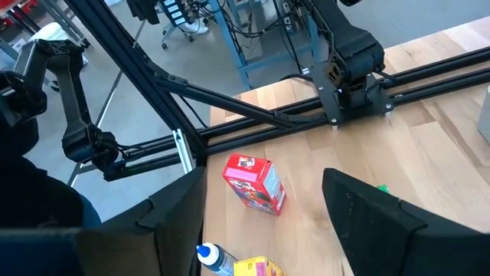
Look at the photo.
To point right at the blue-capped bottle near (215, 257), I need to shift fifty-one millimetres left and two hundred twenty-nine millimetres down.
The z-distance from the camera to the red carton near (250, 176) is three hundred seventy-four millimetres.
